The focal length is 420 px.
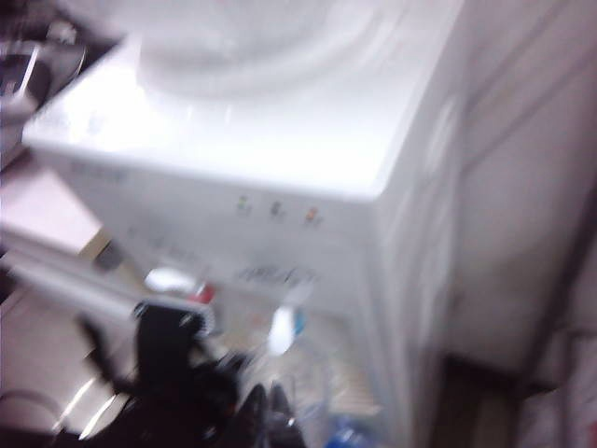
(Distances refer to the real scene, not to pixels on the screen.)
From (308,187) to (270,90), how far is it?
3.66 inches

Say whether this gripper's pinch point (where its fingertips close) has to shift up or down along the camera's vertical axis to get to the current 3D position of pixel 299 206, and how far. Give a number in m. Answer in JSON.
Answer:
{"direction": "up", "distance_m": 0.046}

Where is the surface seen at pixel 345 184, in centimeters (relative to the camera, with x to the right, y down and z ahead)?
(2.2, -2.0, 22.6)

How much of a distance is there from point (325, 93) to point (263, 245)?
0.11 metres

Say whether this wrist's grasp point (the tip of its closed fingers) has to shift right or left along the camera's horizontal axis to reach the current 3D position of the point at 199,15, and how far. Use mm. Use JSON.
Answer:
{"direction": "left", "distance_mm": 50}

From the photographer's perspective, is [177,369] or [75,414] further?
[75,414]

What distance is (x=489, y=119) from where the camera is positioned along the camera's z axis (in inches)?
19.54

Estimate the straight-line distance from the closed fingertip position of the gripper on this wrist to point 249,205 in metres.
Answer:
0.18

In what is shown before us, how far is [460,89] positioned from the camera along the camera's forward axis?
0.41 m

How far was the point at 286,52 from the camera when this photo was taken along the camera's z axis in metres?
0.29

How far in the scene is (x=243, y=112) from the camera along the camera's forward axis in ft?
0.94

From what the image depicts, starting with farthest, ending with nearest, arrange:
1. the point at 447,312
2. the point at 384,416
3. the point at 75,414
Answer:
1. the point at 75,414
2. the point at 447,312
3. the point at 384,416

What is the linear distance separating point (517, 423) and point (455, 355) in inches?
6.91

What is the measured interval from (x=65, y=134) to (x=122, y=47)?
129mm

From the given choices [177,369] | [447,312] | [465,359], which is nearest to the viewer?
[177,369]

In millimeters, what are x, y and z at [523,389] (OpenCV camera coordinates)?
(452, 343, 876)

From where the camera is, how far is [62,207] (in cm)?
59.8

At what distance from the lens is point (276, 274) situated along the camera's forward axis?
1.058ft

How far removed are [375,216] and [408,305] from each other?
0.16m

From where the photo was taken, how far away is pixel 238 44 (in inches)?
10.96

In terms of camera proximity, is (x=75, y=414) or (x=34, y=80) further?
(x=75, y=414)

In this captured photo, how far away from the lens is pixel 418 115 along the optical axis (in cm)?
26.0

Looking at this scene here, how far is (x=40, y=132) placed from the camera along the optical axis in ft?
1.07

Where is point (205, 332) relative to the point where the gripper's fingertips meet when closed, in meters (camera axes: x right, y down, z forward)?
(-0.065, 0.046, 0.224)

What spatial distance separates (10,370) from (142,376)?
1.45 meters

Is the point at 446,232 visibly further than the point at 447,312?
No

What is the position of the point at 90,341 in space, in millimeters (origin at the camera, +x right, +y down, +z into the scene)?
(-632, 350, 1260)
